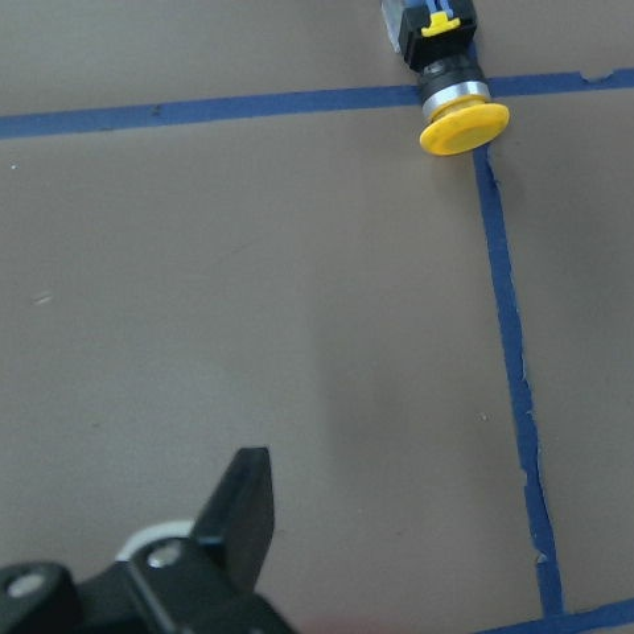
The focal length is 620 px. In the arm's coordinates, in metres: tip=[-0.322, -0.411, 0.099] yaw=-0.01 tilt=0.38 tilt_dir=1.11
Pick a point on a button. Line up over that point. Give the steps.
Button: at (465, 127)
Spot straight below the gripper: (404, 440)
Error right in the image ≈ 0.022 m
Error up in the image ≈ 0.123 m
Image right, in the arm's axes = (cos(yaw), sin(yaw)) = (cos(-0.01), sin(-0.01)) = (1.000, -0.010)
Image up, in the arm's axes = (-sin(yaw), cos(yaw)) = (0.010, 1.000)
Move = error right × image right + error up × image up = 0.022 × (1.000, -0.010) + 0.123 × (0.010, 1.000) = (0.023, 0.123) m
Target = tip + move = (-0.322, -0.411) + (0.023, 0.123) = (-0.299, -0.288) m
Length of the move = √(0.023² + 0.123²) = 0.125 m
Lined up already (within 0.02 m)? 0.125 ≥ 0.02, so no
